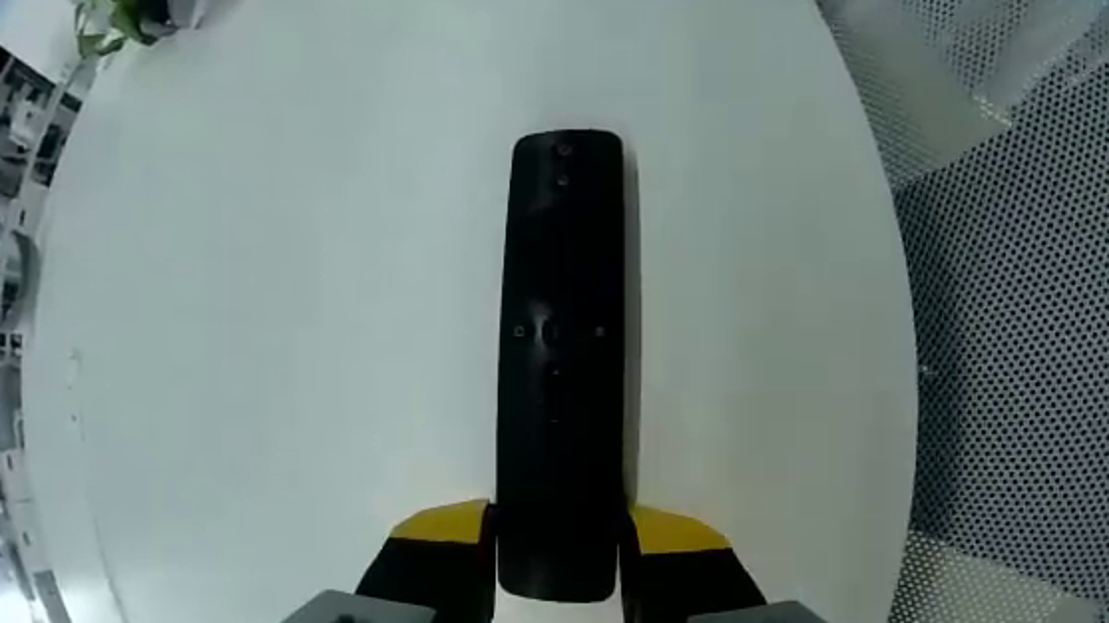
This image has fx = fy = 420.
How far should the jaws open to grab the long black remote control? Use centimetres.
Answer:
3.5
